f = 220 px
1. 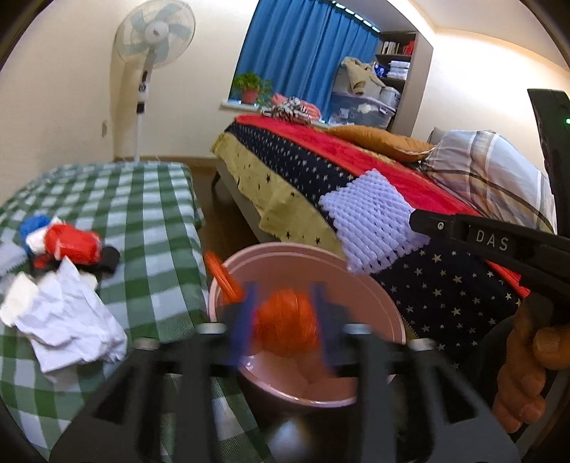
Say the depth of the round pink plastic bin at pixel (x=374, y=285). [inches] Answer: 12.3 inches
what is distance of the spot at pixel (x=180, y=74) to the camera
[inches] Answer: 40.3 inches
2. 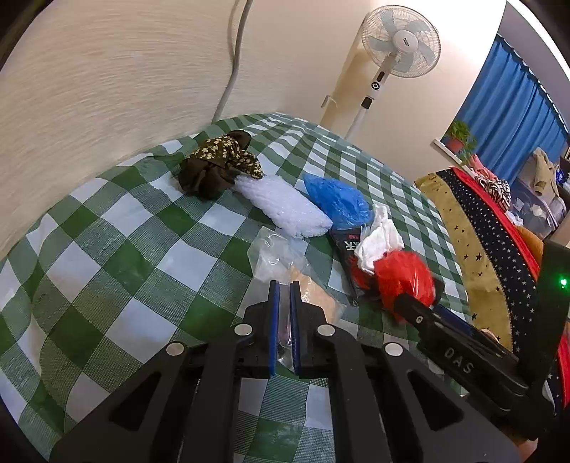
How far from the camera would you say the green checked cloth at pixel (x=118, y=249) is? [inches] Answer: 4.3 inches
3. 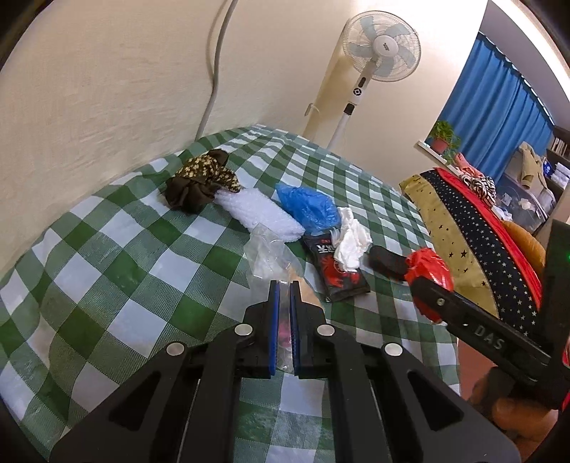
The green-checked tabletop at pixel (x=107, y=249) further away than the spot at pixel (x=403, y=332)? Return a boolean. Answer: false
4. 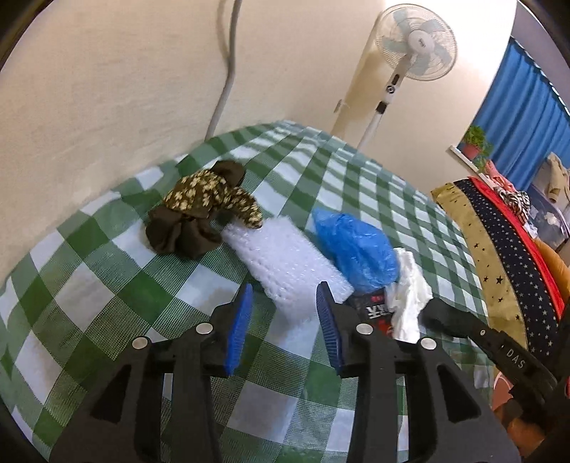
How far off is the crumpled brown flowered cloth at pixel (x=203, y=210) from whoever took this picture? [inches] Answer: 5.1 inches
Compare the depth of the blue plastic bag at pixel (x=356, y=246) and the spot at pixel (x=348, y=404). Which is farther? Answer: the blue plastic bag at pixel (x=356, y=246)
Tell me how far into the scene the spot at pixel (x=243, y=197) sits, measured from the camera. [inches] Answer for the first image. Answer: 30.4 inches
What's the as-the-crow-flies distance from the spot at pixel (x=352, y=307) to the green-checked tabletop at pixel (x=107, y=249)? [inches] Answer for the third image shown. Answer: 8.8 inches
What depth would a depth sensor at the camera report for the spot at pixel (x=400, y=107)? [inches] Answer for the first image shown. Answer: 77.5 inches
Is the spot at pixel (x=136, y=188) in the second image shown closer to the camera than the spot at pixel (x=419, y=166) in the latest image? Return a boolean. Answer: true
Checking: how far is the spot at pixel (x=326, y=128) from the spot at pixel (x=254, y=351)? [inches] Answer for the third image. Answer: 61.0 inches
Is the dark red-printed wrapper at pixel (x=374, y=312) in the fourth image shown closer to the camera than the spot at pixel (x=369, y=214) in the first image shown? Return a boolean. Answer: true
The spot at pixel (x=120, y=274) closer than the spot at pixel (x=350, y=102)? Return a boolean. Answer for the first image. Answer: true
